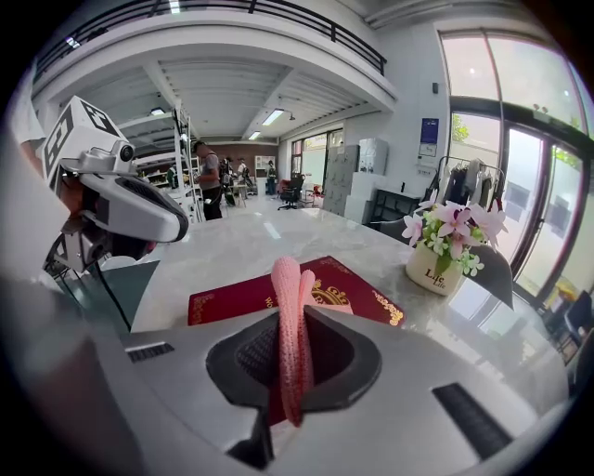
Point (212, 254) is how far from point (419, 256), in centimeters? No need to be exact. About 46 centimeters.
Give me the depth of point (419, 256). Answer in centimeters. No need to be exact. About 24 centimeters.
the depth at point (298, 133), in centimeters? No need to be exact. About 446 centimeters.
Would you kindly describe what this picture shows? A gripper holds a pink knitted item over a table with a dark red folder and a pot of flowers, in a bright workspace with people in the background.
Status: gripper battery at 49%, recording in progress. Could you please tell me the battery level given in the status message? 49%
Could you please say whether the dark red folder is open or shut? The dark red folder appears to be shut.
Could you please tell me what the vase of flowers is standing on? The shiny pale table
Give me the depth of the pink cloth seen at (292, 335). Answer in centimeters. No need to be exact. About 7 centimeters.
